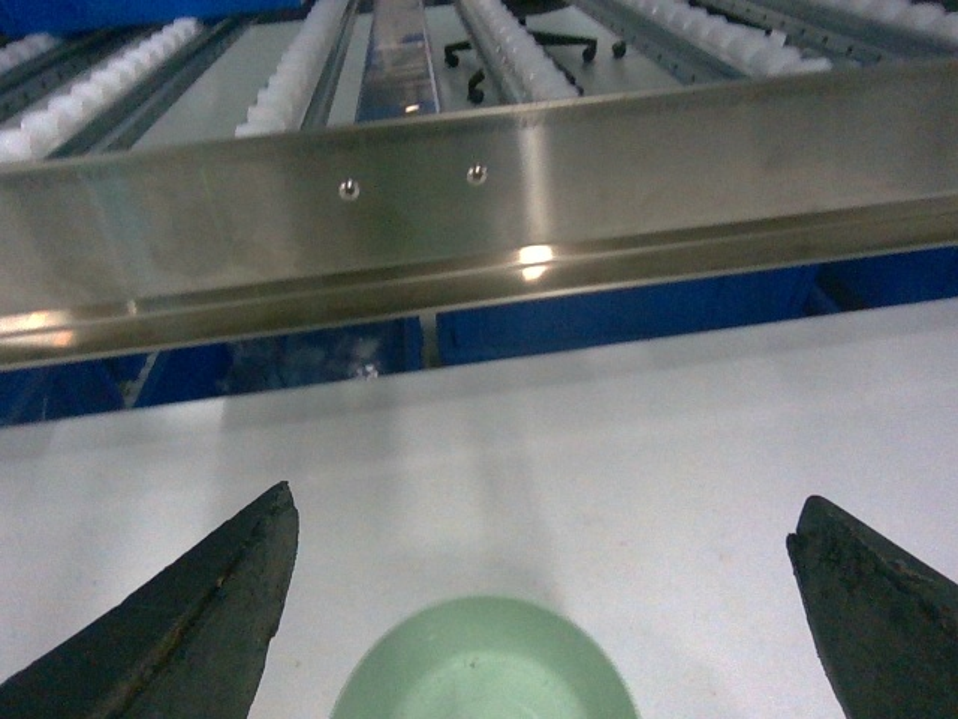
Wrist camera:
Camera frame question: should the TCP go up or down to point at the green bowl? down
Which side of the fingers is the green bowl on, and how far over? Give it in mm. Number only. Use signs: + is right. -17
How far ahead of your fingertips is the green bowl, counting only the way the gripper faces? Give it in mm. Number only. 96
